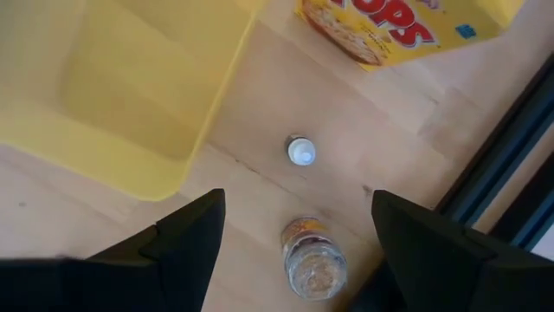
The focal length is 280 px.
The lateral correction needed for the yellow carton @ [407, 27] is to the right.
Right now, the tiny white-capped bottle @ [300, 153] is 70 millimetres from the gripper tips.
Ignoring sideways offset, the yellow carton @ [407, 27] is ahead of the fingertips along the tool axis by 49 millimetres.
